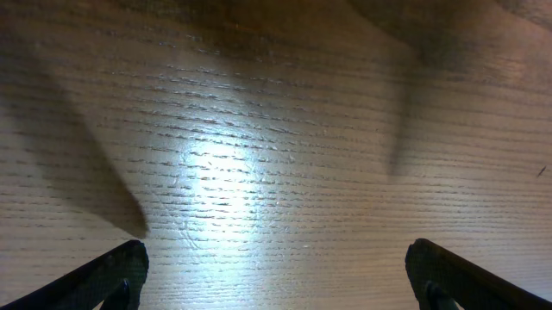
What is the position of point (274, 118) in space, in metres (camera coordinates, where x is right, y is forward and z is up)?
(-0.001, 0.087, 0.012)

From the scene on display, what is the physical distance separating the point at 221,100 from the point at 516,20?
9.3 centimetres

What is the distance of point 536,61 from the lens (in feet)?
0.312

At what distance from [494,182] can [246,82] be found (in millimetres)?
122

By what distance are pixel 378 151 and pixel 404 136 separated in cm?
1.0

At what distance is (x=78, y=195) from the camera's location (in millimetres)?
87

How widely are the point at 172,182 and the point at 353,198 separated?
0.225 ft

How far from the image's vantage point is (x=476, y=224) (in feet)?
0.466

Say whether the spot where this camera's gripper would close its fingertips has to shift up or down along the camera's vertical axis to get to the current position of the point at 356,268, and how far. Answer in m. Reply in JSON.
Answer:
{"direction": "down", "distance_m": 0.023}

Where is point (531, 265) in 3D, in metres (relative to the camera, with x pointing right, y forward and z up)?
(0.167, 0.182, -0.072)

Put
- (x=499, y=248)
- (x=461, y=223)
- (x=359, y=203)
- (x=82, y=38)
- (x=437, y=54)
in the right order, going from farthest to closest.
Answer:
(x=499, y=248), (x=461, y=223), (x=359, y=203), (x=437, y=54), (x=82, y=38)

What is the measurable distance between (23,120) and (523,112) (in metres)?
0.165

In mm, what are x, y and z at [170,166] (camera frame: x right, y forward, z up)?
(-34, 88, -3)

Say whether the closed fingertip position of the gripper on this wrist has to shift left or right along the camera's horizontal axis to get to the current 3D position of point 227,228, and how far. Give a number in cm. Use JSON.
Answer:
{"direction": "left", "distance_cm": 1.9}

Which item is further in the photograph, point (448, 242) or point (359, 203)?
point (448, 242)

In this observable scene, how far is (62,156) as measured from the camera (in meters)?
0.079

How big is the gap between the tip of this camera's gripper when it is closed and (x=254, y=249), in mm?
24

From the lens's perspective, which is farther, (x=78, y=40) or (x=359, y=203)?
(x=359, y=203)

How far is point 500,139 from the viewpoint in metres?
0.112

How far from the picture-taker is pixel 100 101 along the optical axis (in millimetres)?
73

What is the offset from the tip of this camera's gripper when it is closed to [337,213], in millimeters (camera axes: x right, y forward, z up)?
(26, 20, 10)

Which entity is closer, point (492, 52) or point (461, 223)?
point (492, 52)

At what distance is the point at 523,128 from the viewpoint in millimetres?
112

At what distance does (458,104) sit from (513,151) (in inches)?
1.74

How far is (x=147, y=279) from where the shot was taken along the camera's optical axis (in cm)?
11.4

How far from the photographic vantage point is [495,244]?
0.158 meters

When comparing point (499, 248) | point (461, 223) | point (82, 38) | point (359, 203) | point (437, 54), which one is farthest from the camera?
point (499, 248)
